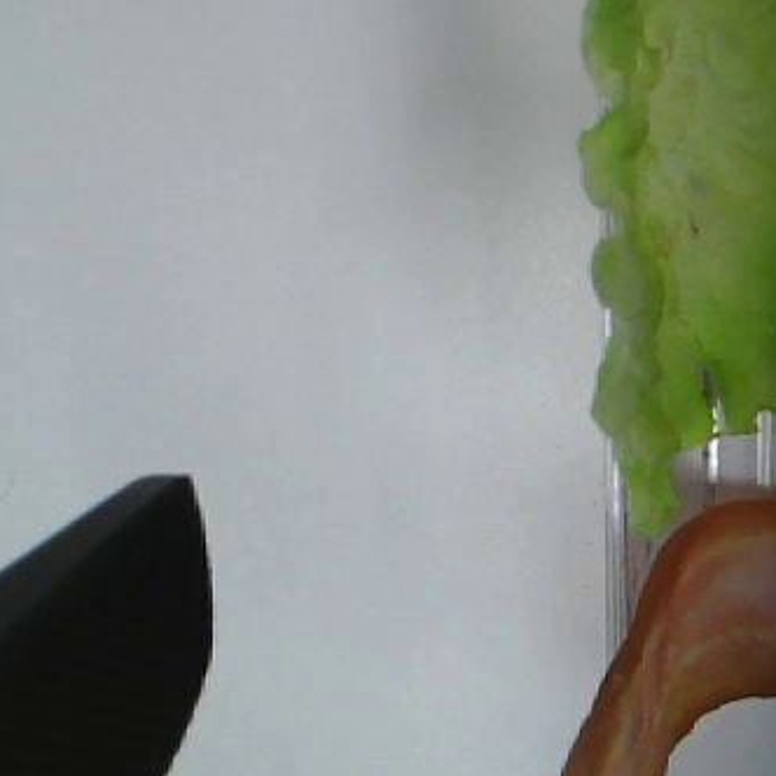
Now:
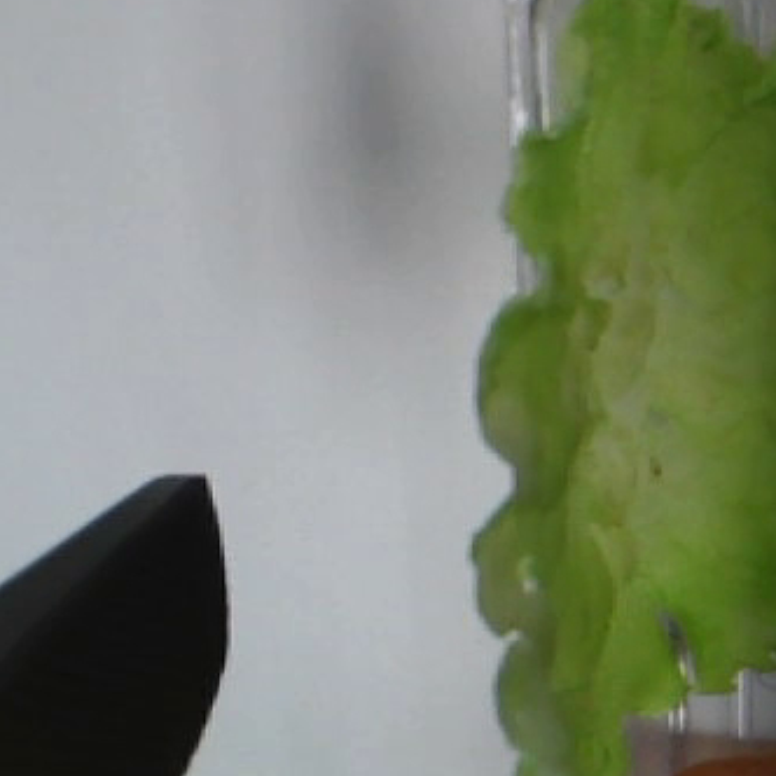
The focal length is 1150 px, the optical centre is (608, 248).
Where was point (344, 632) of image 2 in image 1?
[430, 397]
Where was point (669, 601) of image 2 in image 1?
[704, 348]
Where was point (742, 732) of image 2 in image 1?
[763, 480]
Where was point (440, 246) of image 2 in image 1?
[516, 56]
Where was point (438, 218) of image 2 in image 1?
[515, 32]
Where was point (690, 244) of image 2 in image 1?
[723, 35]
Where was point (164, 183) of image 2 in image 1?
[292, 4]
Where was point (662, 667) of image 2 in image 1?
[698, 406]
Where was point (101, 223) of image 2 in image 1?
[240, 39]
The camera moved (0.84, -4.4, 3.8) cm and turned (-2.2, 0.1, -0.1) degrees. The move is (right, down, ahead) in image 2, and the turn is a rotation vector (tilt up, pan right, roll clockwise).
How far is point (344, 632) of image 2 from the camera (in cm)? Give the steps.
Same point in image 1: (430, 397)
Lens distortion: small
With the camera's turn undone = (430, 397) rotated by (2.2, -0.1, 0.1) degrees = (428, 352)
Shift in y = 352 − 632 = -280 px
Pixels from centre = 352 − 248 = 104 px
Depth = (focal length × move down − pixels from centre × move ahead) / shift = (1150 × (-4.4) − 104 × 3.8) / (-280) = (-5060 − 395.2) / (-280) = -5455.2 / (-280) = 19.5 cm
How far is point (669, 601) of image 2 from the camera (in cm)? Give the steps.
Same point in image 1: (704, 348)
Lens distortion: small
With the camera's turn undone = (704, 348) rotated by (2.2, -0.1, 0.1) degrees = (702, 304)
Shift in y = 304 − 601 = -297 px
Pixels from centre = 304 − 248 = 56 px
Depth = (focal length × move down − pixels from centre × move ahead) / shift = (1150 × (-4.4) − 56 × 3.8) / (-297) = (-5060 − 212.8) / (-297) = -5272.8 / (-297) = 17.8 cm
